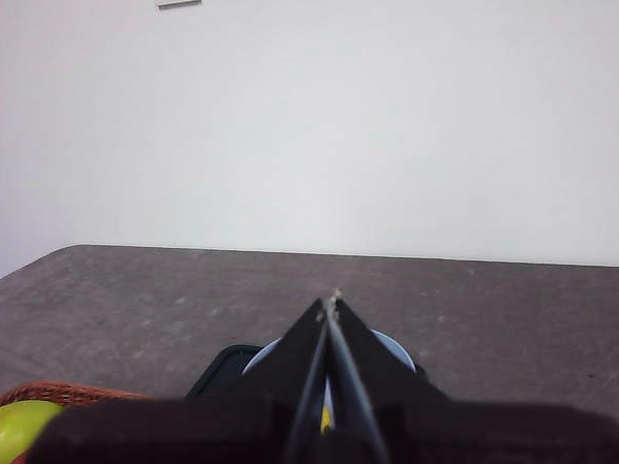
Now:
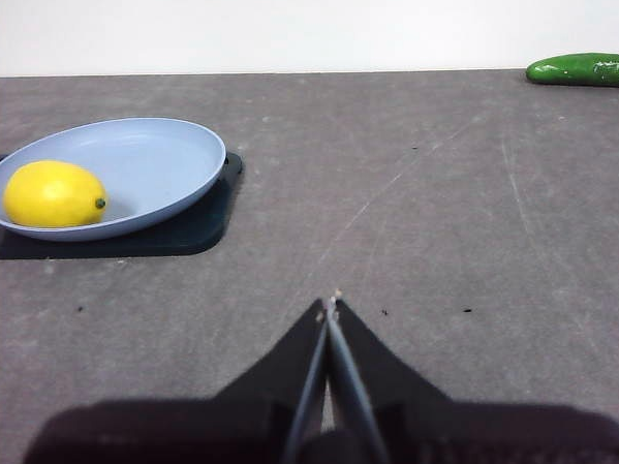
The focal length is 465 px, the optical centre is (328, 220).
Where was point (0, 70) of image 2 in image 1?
[227, 244]
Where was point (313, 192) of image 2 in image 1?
hidden
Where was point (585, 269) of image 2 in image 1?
out of view
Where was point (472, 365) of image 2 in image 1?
out of view
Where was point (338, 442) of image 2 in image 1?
on the gripper
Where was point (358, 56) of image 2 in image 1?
[524, 248]
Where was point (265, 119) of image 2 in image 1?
[440, 318]
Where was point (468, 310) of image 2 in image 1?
out of view
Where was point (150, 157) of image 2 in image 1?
hidden
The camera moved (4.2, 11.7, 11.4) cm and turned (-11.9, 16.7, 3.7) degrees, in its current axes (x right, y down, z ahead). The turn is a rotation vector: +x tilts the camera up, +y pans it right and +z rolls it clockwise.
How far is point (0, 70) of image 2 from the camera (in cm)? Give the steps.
Match in image 1: (227, 244)
Lens distortion: small
Corrected for the turn = (227, 244) rotated by (11.9, -16.7, -3.7) degrees = (67, 155)
Parallax in y = 155 - 70 = 85 px
Pixels from centre = 155 - 220 = -65 px
Depth = (focal length × move down - pixels from centre × move ahead) / parallax = (465 × 11.7 - (-65) × 11.4) / 85 = (5440.5 - (-741)) / 85 = 6181.5 / 85 = 72.7 cm
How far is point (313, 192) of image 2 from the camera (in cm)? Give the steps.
Match in image 1: hidden, so can't triangulate
Estimated depth ≈ 42.2 cm
